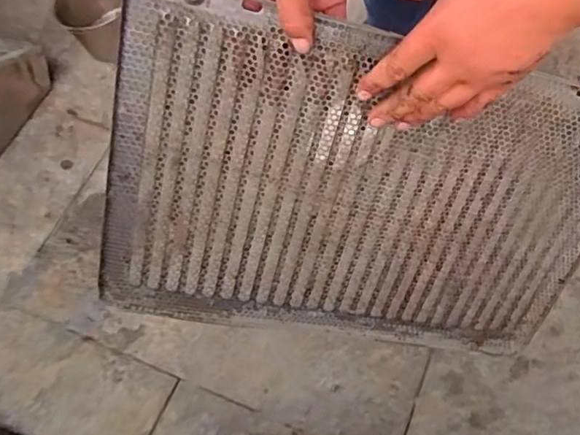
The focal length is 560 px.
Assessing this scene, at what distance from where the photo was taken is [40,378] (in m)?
0.901

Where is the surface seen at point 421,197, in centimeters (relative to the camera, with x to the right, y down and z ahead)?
(10.7, -1.7, 44.7)

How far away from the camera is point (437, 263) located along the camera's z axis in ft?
1.611

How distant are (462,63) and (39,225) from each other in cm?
82.2

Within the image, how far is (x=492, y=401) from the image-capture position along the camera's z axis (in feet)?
2.313

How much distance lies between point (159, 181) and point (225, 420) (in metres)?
0.454

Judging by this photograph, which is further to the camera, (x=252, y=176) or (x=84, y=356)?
(x=84, y=356)

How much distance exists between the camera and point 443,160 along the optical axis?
424 millimetres

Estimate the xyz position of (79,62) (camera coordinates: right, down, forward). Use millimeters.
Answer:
(-387, -297, 1114)

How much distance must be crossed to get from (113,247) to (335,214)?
18.1 centimetres

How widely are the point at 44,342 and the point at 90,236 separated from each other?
6.49 inches

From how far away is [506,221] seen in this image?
459mm

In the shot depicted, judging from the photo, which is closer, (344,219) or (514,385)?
(344,219)

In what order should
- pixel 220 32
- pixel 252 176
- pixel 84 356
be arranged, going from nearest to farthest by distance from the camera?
1. pixel 220 32
2. pixel 252 176
3. pixel 84 356

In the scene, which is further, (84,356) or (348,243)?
(84,356)

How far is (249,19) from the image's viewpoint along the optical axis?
14.39 inches

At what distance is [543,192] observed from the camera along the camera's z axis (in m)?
0.439

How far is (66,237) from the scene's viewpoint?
939 mm

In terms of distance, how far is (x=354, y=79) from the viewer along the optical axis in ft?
1.266

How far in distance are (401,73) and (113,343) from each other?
67.4cm

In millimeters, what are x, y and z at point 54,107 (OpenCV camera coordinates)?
(-416, -204, 1085)

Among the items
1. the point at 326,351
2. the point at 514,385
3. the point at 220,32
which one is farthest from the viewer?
the point at 326,351

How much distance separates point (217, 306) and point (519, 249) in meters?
0.271
